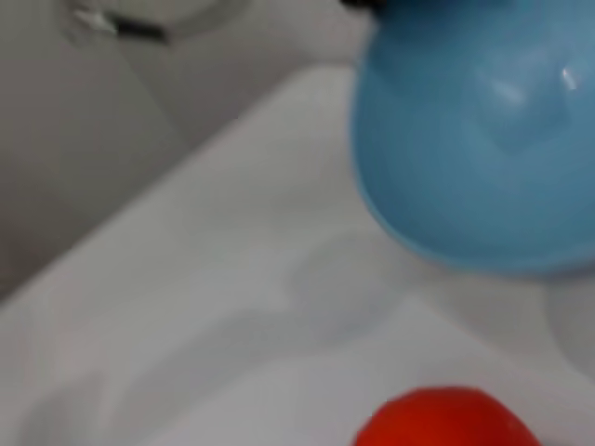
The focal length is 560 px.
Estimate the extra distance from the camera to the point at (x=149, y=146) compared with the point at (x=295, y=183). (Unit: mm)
525
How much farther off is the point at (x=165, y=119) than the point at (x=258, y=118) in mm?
380
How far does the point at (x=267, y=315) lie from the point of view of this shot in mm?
412
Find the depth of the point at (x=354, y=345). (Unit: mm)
360
